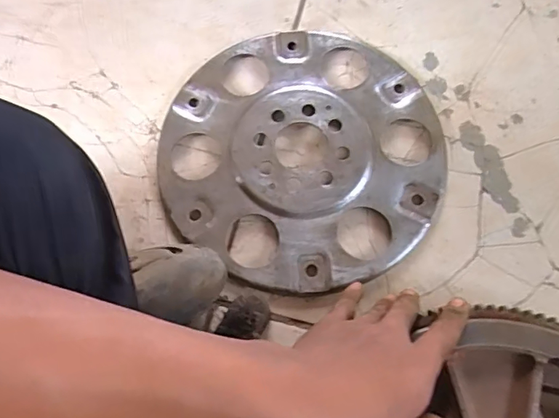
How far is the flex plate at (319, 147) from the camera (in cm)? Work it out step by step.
Edges: (156, 161), (446, 161)
Physical size ~ 27.1 cm
Size in pixels = 446 - 156 = 290 px
Focal length ~ 500 px
Distance from the camera = focal length * physical size / size in pixels = 500 * 27.1 / 290 = 46.7 cm
